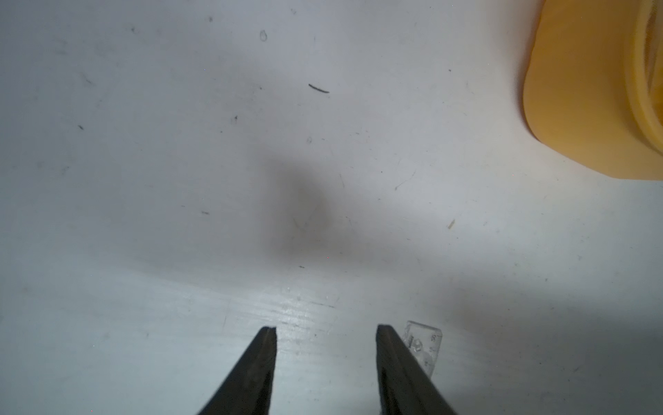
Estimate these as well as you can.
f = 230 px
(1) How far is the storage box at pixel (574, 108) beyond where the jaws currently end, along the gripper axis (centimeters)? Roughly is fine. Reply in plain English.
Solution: In the pointing direction, the distance still to close between the jaws and the storage box at pixel (574, 108) is 9 centimeters.
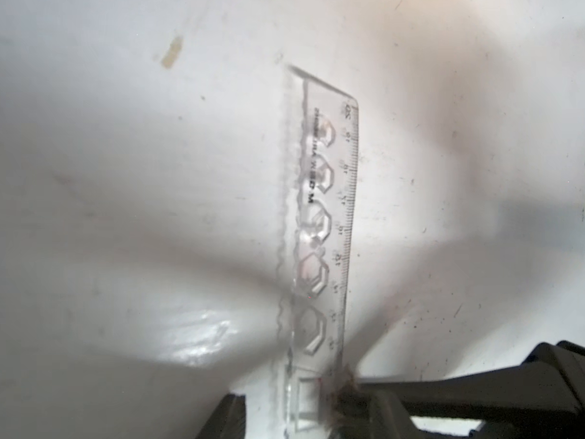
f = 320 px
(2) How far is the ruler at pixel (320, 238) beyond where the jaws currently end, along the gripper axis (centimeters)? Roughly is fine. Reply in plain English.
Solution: In the pointing direction, the distance still to close between the jaws and the ruler at pixel (320, 238) is 3 centimeters.
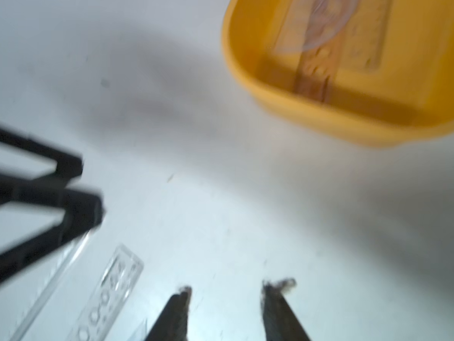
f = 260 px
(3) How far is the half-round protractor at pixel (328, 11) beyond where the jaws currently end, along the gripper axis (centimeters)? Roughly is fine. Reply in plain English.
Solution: In the pointing direction, the distance still to close between the jaws and the half-round protractor at pixel (328, 11) is 20 centimeters.
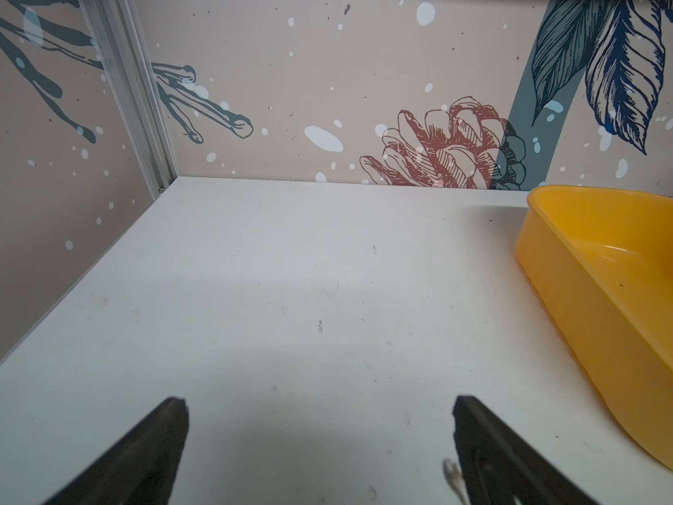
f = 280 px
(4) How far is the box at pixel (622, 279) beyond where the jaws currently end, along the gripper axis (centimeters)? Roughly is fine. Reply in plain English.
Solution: In the pointing direction, the distance still to close between the jaws and the box at pixel (622, 279) is 18 centimeters.
